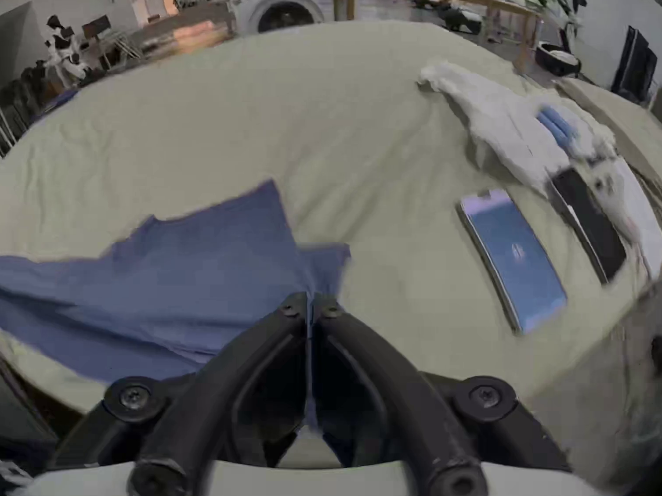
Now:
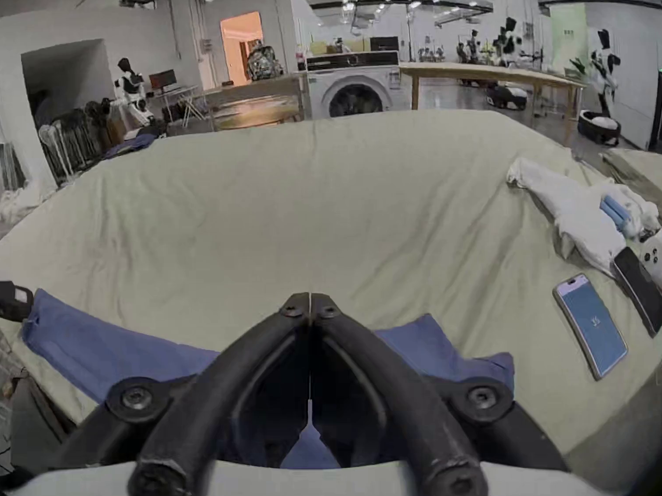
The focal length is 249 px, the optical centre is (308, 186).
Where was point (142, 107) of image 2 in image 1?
[77, 60]
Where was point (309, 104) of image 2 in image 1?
[237, 27]
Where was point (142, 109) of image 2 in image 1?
[77, 62]
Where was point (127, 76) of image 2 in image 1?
[57, 32]
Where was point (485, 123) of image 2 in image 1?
[415, 33]
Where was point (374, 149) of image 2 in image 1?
[279, 60]
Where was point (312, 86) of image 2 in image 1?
[238, 7]
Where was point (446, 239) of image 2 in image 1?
[325, 141]
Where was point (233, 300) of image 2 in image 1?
[112, 224]
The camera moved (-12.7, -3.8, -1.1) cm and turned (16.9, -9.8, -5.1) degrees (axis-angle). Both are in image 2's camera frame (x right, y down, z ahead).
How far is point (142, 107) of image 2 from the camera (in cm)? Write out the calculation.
Match in image 1: (77, 60)
Lens distortion: too large to triangulate
Depth ≈ 334.3 cm
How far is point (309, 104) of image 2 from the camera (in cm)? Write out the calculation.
Match in image 1: (237, 27)
Lens distortion: too large to triangulate
Depth ≈ 158.9 cm
